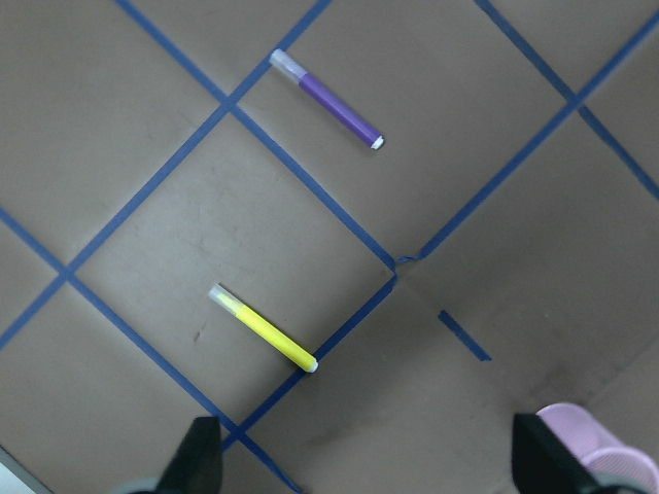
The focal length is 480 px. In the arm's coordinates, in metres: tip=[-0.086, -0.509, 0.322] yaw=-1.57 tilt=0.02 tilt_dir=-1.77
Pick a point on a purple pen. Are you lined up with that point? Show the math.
Purple pen: at (282, 62)
Spot straight below the gripper: (338, 271)
Gap right in the picture ≈ -0.051 m
Gap up in the picture ≈ 0.203 m
Picture right, in the arm's axes = (cos(yaw), sin(yaw)) = (cos(-1.57), sin(-1.57)) = (0.001, -1.000)
Picture up, in the arm's axes = (-sin(yaw), cos(yaw)) = (1.000, 0.001)
Move = gap right × picture right + gap up × picture up = -0.051 × (0.001, -1.000) + 0.203 × (1.000, 0.001) = (0.203, 0.051) m
Goal = tip + move = (-0.086, -0.509) + (0.203, 0.051) = (0.117, -0.458) m
Distance to move = √(0.203² + 0.051²) = 0.209 m
Lined up (within 0.02 m)? 0.209 ≥ 0.02, so no
